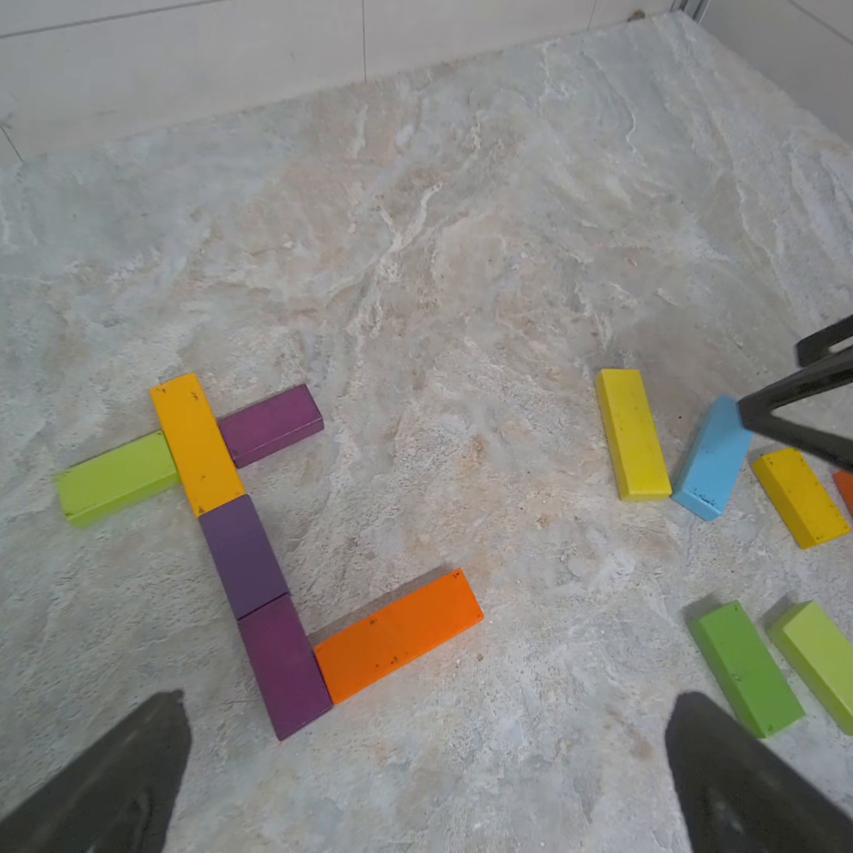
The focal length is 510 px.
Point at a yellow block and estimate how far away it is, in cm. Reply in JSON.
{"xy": [641, 470], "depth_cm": 31.7}
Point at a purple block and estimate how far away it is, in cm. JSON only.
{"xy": [278, 647], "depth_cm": 25.5}
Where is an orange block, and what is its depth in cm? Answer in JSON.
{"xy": [419, 621], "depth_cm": 26.6}
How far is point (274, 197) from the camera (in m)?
0.41
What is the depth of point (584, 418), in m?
0.34
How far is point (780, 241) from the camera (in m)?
0.44
